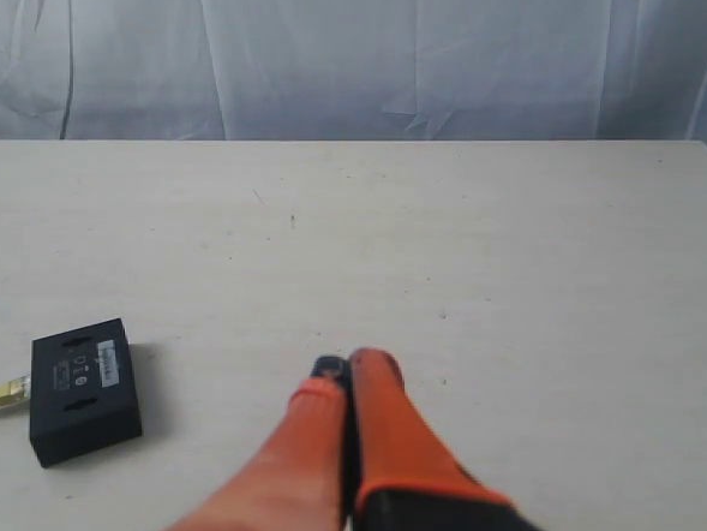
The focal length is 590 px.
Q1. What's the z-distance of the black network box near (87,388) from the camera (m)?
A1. about 0.327 m

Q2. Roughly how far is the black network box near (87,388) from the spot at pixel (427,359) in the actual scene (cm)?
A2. about 19.8 cm

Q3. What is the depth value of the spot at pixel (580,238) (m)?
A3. about 0.494 m

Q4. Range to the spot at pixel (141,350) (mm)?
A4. about 388 mm

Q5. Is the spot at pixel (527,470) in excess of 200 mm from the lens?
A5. yes

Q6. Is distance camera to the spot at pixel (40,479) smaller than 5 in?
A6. no

